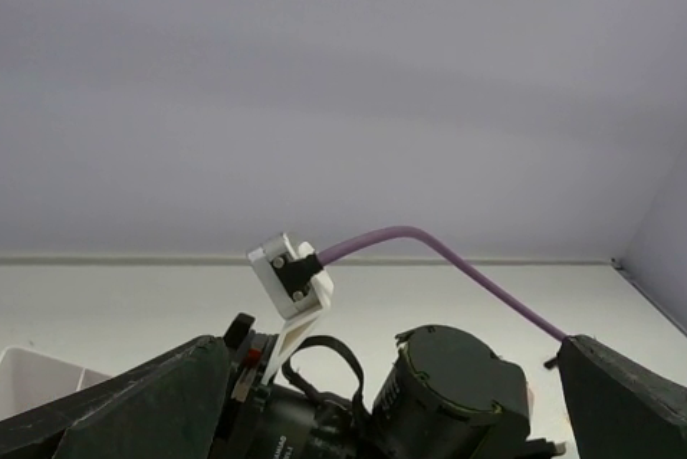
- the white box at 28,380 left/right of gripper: left
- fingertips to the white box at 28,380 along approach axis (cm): 11.9
